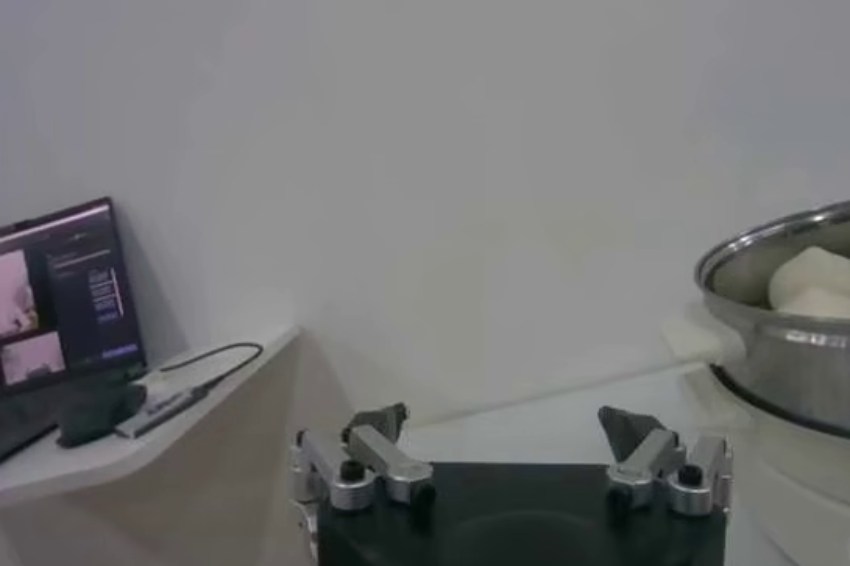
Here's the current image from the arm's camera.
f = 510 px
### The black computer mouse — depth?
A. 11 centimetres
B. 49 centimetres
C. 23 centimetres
B

